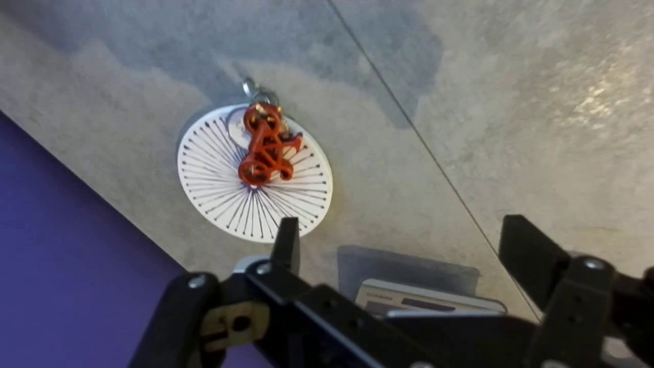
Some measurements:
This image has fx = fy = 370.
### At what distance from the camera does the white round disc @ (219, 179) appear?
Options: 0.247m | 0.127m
0.247m

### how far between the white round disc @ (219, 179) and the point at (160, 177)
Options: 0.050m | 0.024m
0.050m

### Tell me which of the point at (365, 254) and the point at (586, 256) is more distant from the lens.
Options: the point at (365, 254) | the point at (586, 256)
the point at (365, 254)

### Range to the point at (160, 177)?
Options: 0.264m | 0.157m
0.264m

